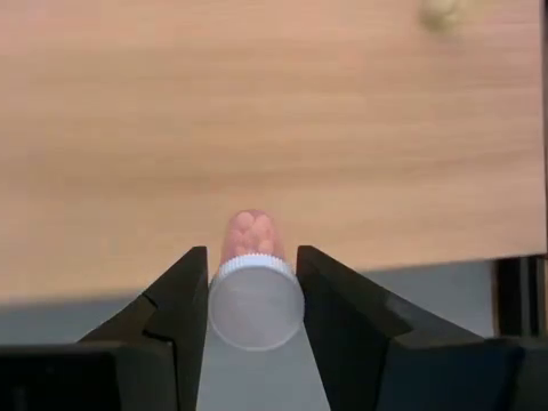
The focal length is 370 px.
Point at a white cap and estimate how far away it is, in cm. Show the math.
Position in the image: (257, 298)
Edge pixels: (256, 255), (256, 349)
Span in the image = 349 - 255 = 94 px
Actual span: about 2.5 cm
Distance from the camera = focal length * actual span / span in the image = 370 * 2.5 / 94 = 9.8 cm
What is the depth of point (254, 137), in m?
0.215
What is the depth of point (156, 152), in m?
0.211
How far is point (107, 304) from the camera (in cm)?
25.5
